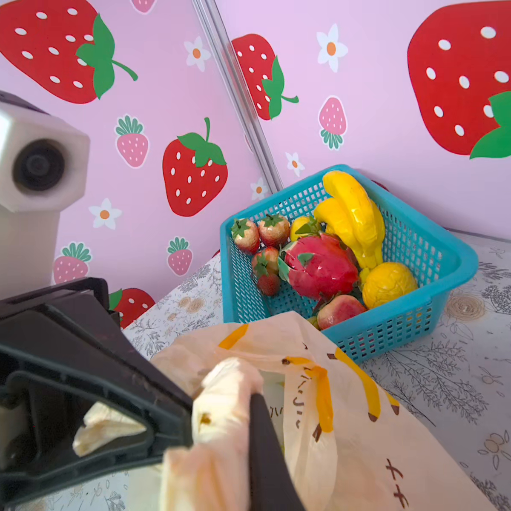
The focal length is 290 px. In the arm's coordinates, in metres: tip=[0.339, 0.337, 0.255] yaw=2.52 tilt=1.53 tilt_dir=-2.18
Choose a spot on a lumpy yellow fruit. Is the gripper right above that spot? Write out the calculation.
Lumpy yellow fruit: at (390, 281)
Going straight down, the gripper lands at: (244, 412)
Offset right in the picture ≈ 0.119 m
Offset up in the picture ≈ 0.217 m
Picture right, in the arm's axes = (cos(yaw), sin(yaw)) = (cos(2.52), sin(2.52)) = (-0.813, 0.582)
Picture up, in the arm's axes = (-sin(yaw), cos(yaw)) = (-0.582, -0.813)
Move = offset right · picture right + offset up · picture up = 0.119 · (-0.813, 0.582) + 0.217 · (-0.582, -0.813) = (-0.223, -0.107) m
Target = tip + move = (0.339, 0.337) + (-0.223, -0.107) = (0.116, 0.230) m
Distance to move = √((-0.223)² + (-0.107)²) = 0.247 m
Lined up (within 0.02 m)? 0.247 ≥ 0.02, so no
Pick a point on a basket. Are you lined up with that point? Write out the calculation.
Basket: at (441, 261)
Going straight down, the gripper lands at: (244, 412)
Offset right in the picture ≈ 0.168 m
Offset up in the picture ≈ 0.199 m
Picture right, in the arm's axes = (cos(yaw), sin(yaw)) = (cos(2.52), sin(2.52)) = (-0.813, 0.582)
Picture up, in the arm's axes = (-sin(yaw), cos(yaw)) = (-0.582, -0.813)
Move = offset right · picture right + offset up · picture up = 0.168 · (-0.813, 0.582) + 0.199 · (-0.582, -0.813) = (-0.252, -0.064) m
Target = tip + move = (0.339, 0.337) + (-0.252, -0.064) = (0.087, 0.273) m
Distance to move = √((-0.252)² + (-0.064)²) = 0.260 m
Lined up (within 0.02 m)? 0.260 ≥ 0.02, so no
